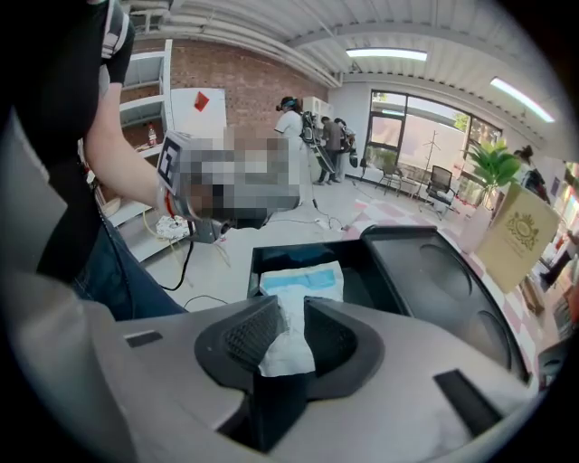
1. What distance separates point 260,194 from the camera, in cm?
14.0 centimeters.
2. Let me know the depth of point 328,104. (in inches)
105.0 inches.
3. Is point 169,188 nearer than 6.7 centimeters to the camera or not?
No.
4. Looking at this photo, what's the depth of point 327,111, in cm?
275.8 centimeters.
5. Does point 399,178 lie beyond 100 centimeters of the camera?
Yes.
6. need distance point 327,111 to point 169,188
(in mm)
4049 millimeters.
